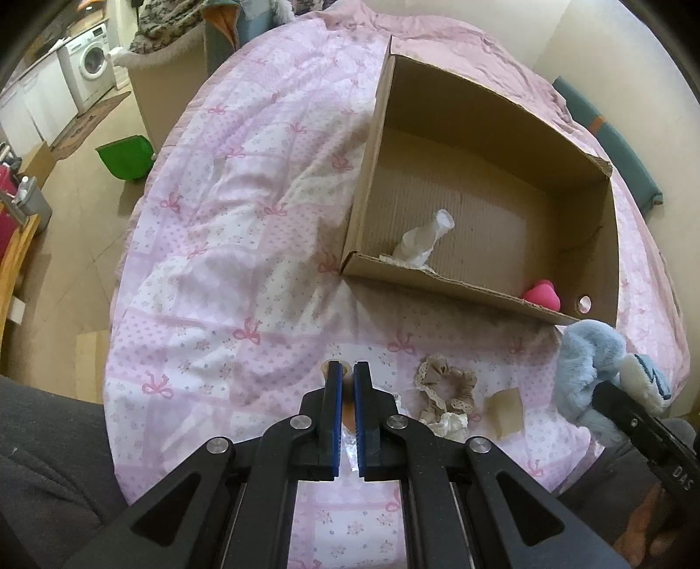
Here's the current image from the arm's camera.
Seen from the camera, which is farther off, the pink bow-print duvet seen at (210, 245) or the point at (467, 448)?
Answer:
The pink bow-print duvet seen at (210, 245).
i need the depth for the small tan card seen at (505, 409)
No need to be exact.
Answer:
19 centimeters.
Can you tell me whether the point at (457, 324) or the point at (312, 75) is closer to the camera?
Answer:
The point at (457, 324).
What depth does the camera see the point at (263, 256) at? No need to be exact.
Answer:
21 centimeters.
Say how far the small tan card seen at (505, 409) is from the pink bow-print duvet seen at (210, 245). No need to be exact.
Answer:
30 centimeters.
